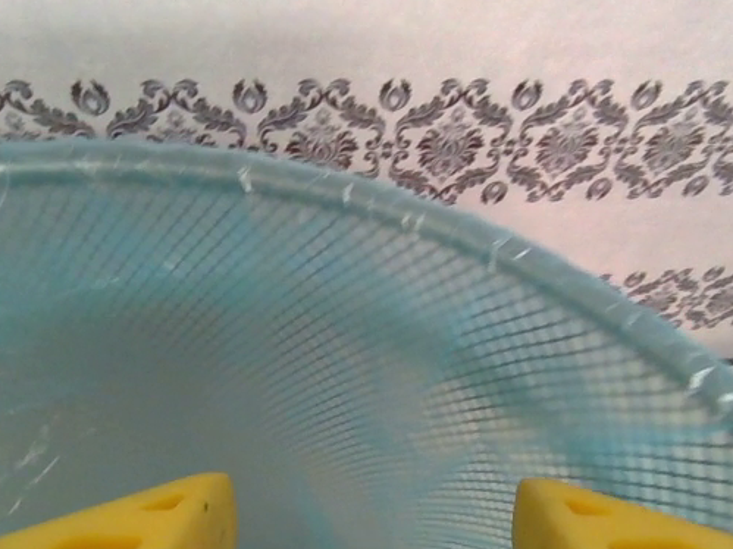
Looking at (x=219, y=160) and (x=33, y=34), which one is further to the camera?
(x=33, y=34)

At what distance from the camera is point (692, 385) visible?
0.101m

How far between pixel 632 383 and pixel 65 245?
11.6 cm

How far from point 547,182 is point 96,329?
0.775 ft

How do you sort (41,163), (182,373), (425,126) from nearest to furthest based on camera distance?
(41,163) → (182,373) → (425,126)

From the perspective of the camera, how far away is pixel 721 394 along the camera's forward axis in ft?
0.323

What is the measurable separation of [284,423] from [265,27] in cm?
14.6

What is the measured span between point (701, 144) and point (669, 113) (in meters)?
0.034

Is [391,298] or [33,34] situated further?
[33,34]

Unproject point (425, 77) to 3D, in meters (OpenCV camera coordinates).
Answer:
(0.024, -0.082, 0.241)

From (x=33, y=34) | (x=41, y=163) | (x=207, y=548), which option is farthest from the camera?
(x=33, y=34)

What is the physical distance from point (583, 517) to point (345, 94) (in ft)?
0.658

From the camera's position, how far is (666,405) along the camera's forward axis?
10.6 centimetres

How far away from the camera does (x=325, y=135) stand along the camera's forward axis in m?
0.254

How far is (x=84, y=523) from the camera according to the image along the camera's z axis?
72mm

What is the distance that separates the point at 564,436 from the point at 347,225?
0.212 ft

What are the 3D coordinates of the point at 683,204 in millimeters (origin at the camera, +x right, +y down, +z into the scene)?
(182, -40, 329)

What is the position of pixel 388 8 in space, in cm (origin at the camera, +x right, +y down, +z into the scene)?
(0.8, -9.9, 21.7)

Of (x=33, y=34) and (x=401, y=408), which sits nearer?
(x=401, y=408)

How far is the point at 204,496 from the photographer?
0.080 metres

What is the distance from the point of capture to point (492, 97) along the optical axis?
25.4 cm

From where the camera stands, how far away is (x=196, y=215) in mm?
117

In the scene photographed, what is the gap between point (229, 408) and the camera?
0.143m
